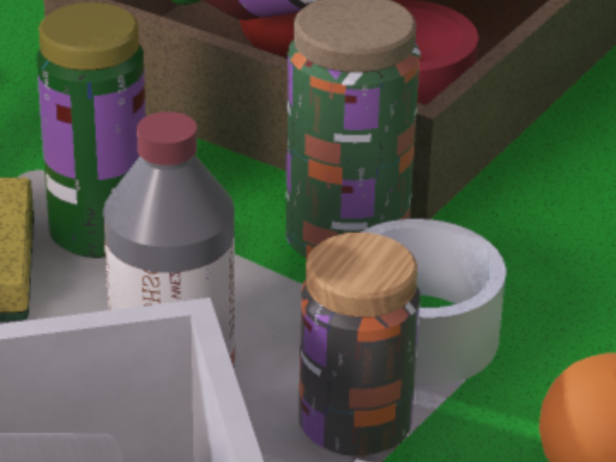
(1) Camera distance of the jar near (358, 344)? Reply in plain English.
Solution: The distance between the lens and the jar near (358, 344) is 92.6 centimeters.
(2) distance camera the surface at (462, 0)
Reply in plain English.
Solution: The scene depth at the surface at (462, 0) is 138.4 centimeters.
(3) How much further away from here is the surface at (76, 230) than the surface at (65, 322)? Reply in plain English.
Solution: The surface at (76, 230) is more remote from the camera than the surface at (65, 322) by 22.9 centimeters.
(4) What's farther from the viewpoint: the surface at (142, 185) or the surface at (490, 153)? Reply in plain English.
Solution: Looking at the surface at (142, 185) and the surface at (490, 153), the one further back is the surface at (490, 153).
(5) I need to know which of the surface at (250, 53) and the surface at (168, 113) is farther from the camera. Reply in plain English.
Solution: Comparing the surface at (250, 53) with the surface at (168, 113), the object at greater depth is the surface at (250, 53).
